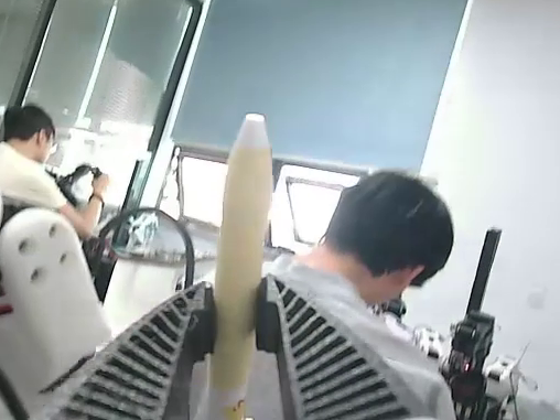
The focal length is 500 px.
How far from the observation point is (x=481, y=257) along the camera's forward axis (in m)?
1.240

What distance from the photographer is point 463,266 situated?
62.13 inches

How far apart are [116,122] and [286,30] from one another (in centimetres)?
102.3

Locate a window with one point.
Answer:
[208, 192]

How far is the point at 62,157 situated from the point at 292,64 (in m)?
1.246

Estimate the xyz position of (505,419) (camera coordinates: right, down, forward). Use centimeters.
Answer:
(50.8, 47.3, 115.1)

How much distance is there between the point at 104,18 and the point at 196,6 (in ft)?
1.755

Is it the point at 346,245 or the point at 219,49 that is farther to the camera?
the point at 219,49

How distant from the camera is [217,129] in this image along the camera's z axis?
92.34 inches

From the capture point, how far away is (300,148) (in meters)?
2.043

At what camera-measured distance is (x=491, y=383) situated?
1.054m

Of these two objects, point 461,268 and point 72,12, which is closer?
point 461,268

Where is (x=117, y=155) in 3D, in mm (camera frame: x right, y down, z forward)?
(-868, -288, 2641)

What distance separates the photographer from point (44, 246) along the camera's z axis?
6.40 inches

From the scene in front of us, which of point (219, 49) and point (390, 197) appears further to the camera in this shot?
point (219, 49)

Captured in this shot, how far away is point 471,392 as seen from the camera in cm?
94.7

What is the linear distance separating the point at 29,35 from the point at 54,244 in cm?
256.0

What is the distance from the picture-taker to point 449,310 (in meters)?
1.569
